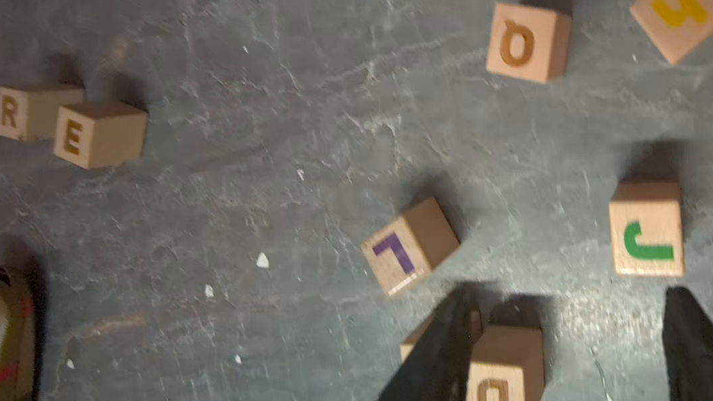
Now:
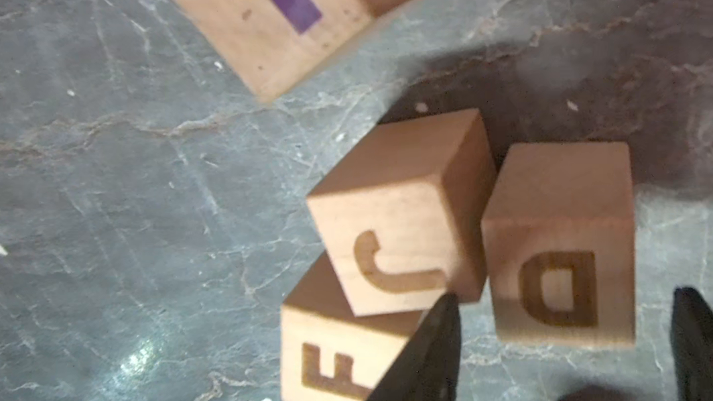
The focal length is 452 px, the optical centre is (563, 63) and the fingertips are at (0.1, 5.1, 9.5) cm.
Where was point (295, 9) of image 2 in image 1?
[406, 265]
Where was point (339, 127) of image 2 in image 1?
[412, 308]
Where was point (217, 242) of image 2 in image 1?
[344, 366]
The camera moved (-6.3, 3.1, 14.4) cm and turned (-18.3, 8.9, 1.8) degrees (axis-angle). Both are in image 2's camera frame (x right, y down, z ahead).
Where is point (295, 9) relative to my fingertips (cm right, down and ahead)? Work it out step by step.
Match in image 1: (406, 265)
Lens distortion: small, but non-square pixels can throw off triangulation
Depth by eye ~ 7.8 cm
Right of the camera = (x - centre x) * depth / focal length = (295 - 563) * 7.8 / 452 = -4.6 cm
Down from the camera = (y - centre y) * depth / focal length = (9 - 63) * 7.8 / 452 = -0.9 cm
Offset = (right, down, depth) - fingertips = (-4.6, -0.9, 7.8) - (0.1, 5.1, 9.5) = (-4.7, -6.0, -1.7) cm
Between the fingers? no
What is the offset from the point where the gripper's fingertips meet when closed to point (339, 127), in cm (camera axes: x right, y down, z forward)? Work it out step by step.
Match in image 1: (412, 308)
Lens distortion: small, but non-square pixels can throw off triangulation
Depth by eye ~ 11.9 cm
Right of the camera = (x - centre x) * depth / focal length = (339 - 563) * 11.9 / 452 = -5.9 cm
Down from the camera = (y - centre y) * depth / focal length = (127 - 63) * 11.9 / 452 = 1.7 cm
Offset = (right, down, depth) - fingertips = (-5.9, 1.7, 11.9) - (0.1, 5.1, 9.5) = (-6.0, -3.4, 2.4) cm
Between the fingers? no
